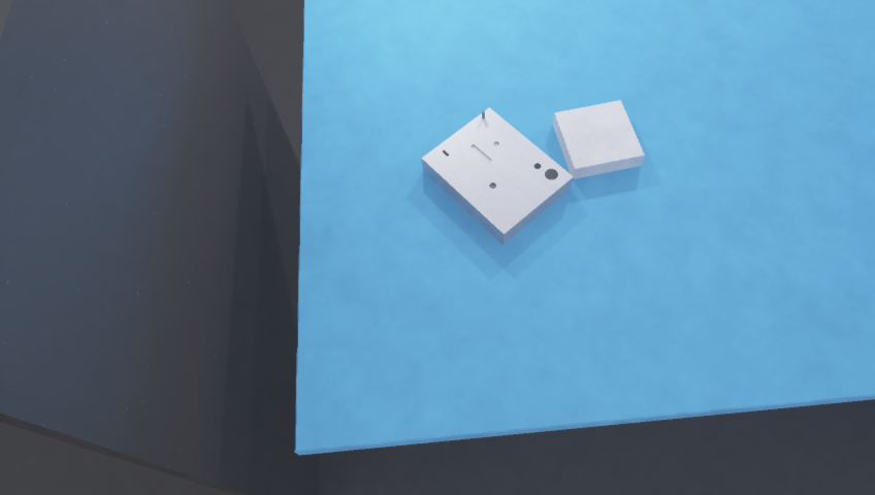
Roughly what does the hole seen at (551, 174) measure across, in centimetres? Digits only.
2.3
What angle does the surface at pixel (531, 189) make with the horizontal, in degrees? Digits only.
0
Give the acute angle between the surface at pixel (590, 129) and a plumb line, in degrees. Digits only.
90
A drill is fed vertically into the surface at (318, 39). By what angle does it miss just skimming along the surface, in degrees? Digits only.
90
